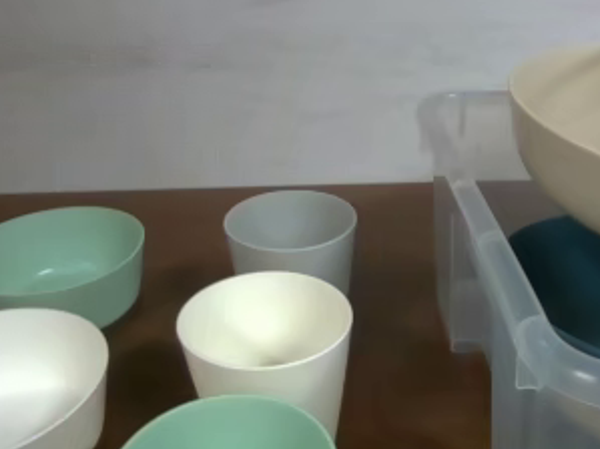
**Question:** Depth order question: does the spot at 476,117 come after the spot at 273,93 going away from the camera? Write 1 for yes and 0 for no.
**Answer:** 0

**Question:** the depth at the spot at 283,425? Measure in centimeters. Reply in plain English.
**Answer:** Measured from the camera, the spot at 283,425 is 24.4 cm away.

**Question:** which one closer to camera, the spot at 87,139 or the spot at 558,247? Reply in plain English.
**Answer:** In the depth comparison of the spot at 87,139 and the spot at 558,247, the closer one is the spot at 558,247.

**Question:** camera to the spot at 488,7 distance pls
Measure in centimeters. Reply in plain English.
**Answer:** Along the camera's viewing axis, the spot at 488,7 is 55.0 cm out.

